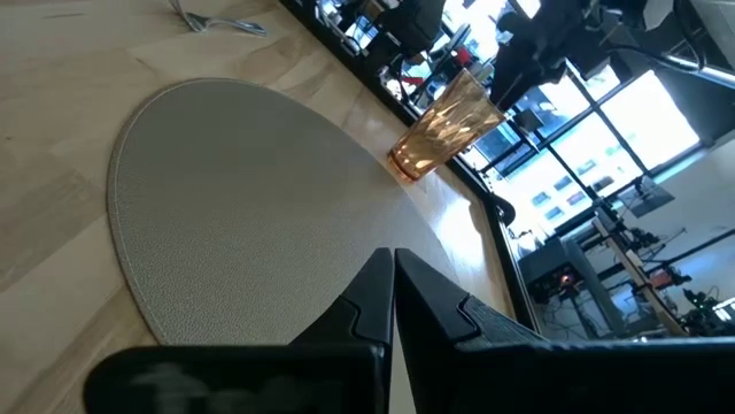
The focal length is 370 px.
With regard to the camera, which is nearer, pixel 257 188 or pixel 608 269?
pixel 257 188

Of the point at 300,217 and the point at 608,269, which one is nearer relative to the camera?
the point at 300,217

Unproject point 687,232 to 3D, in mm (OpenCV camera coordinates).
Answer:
(2978, 246, 3414)

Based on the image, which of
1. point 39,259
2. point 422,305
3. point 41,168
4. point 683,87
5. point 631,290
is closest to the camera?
point 422,305

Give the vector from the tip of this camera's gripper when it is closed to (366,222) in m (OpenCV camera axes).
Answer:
(-0.009, -0.002, 0.283)

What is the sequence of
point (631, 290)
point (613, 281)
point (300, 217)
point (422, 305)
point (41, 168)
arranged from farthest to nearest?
point (613, 281) > point (631, 290) > point (300, 217) > point (41, 168) > point (422, 305)

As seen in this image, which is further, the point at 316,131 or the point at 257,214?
the point at 316,131

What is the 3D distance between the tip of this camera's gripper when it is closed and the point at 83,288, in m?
0.153

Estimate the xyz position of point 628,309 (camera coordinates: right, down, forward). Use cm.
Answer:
(200.7, 78.9, 281.6)

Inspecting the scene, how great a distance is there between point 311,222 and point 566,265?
351.2cm

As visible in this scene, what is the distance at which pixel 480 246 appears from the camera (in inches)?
23.87

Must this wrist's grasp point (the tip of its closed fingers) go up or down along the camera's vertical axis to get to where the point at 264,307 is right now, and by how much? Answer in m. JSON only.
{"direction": "down", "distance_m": 0.045}

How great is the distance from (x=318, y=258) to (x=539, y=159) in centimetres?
438.2

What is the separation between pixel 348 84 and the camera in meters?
0.635

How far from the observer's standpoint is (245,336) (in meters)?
0.212

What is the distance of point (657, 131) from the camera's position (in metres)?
3.789

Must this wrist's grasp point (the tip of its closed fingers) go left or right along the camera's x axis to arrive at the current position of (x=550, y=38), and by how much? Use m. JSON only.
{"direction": "right", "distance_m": 0.221}

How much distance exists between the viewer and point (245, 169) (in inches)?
11.91

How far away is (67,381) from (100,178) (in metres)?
0.109

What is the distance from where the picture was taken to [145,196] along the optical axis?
22.1 centimetres

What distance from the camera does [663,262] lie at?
323.1cm

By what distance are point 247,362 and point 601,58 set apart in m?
0.540

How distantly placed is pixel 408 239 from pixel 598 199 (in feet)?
14.232

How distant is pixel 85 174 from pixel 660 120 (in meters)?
4.820

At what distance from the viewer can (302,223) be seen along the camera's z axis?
1.029ft

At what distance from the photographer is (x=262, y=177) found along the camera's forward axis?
12.29 inches

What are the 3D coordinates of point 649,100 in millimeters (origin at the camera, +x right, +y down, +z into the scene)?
(2865, -1062, 3724)
